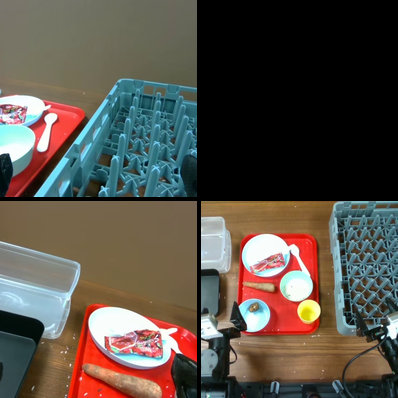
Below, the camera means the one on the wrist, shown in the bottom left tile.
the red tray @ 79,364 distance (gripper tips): 21.3 centimetres.
